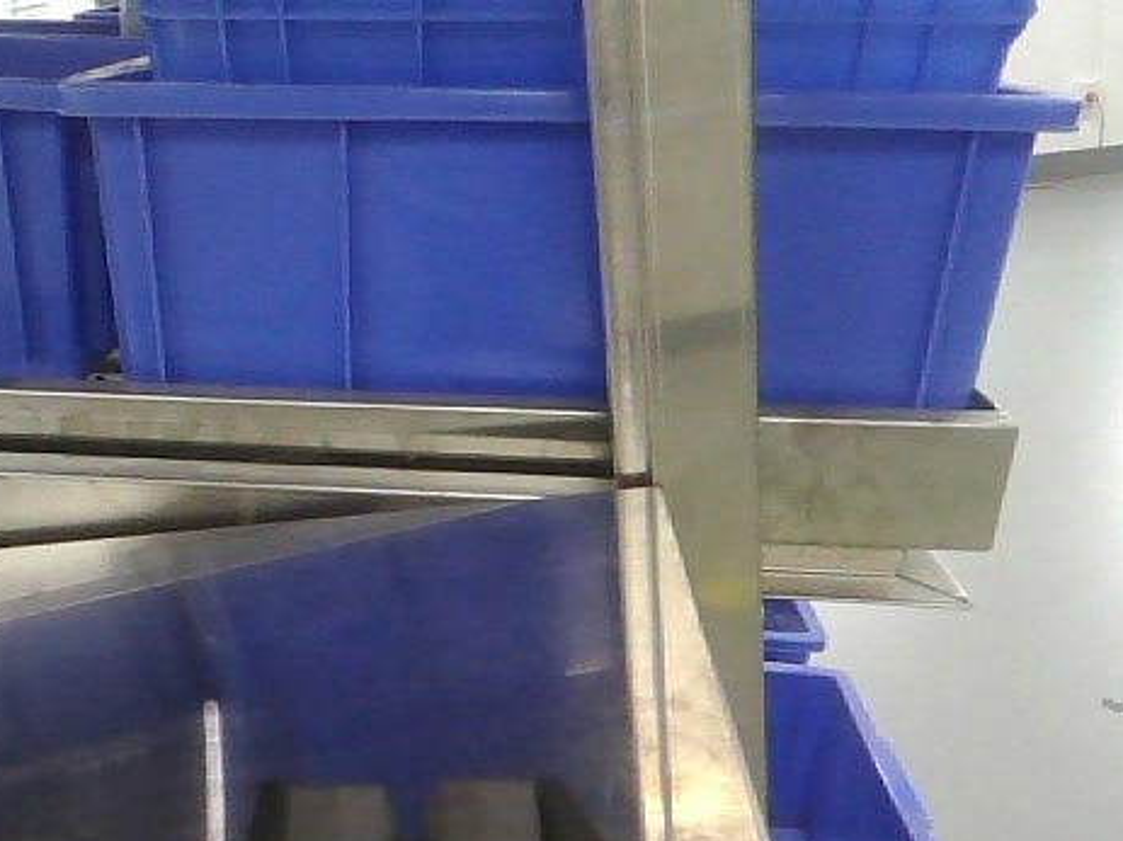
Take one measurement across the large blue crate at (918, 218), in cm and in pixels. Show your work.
True size: about 14.3 cm
Edges: (918, 95), (918, 405)
Size in the image = 405 - 95 = 310 px
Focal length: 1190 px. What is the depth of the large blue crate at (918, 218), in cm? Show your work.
Distance = focal length * true size / size in the image = 1190 * 14.3 / 310 = 54.9 cm
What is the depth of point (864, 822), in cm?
94.5
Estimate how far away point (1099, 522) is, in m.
1.925
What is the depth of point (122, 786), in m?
0.374
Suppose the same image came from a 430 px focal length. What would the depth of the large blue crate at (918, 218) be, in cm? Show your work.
Distance = focal length * true size / size in the image = 430 * 14.3 / 310 = 19.8 cm
